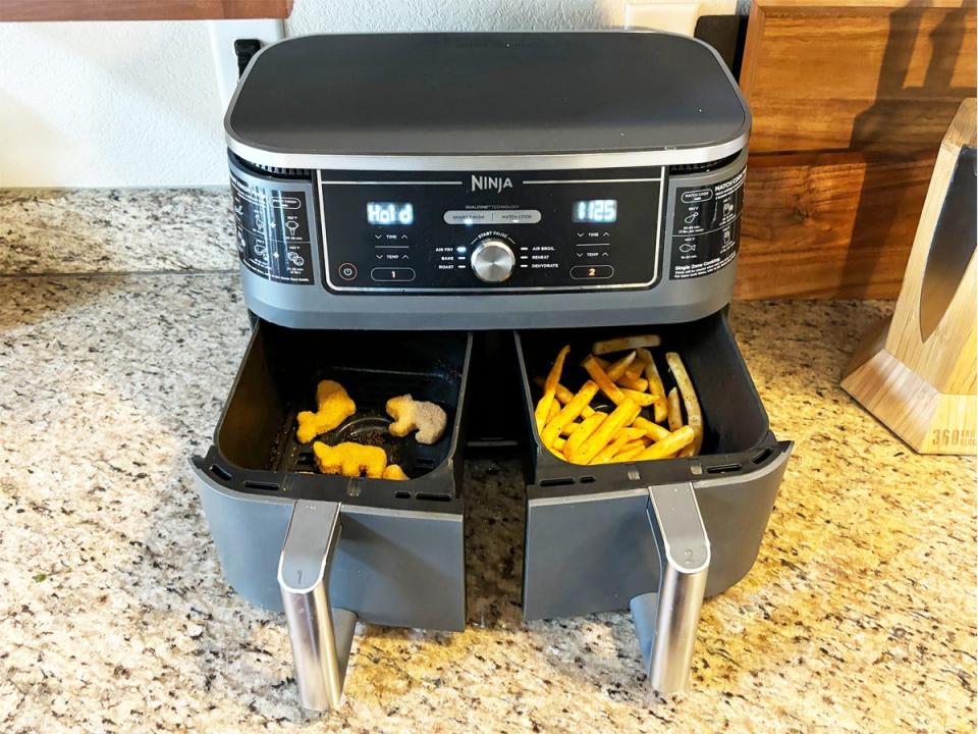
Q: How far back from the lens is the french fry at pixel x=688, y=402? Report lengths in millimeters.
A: Its depth is about 1169 mm.
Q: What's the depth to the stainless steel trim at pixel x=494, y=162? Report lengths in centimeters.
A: The camera is 103 cm from the stainless steel trim at pixel x=494, y=162.
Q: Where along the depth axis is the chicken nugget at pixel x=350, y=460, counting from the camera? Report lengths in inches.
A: 44 in or so.
